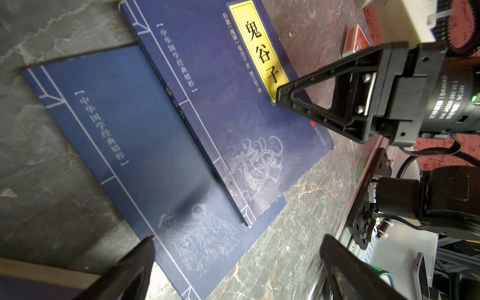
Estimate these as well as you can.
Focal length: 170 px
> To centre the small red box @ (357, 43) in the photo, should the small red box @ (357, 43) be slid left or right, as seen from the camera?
Left
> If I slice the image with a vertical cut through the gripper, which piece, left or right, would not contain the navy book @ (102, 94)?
Right
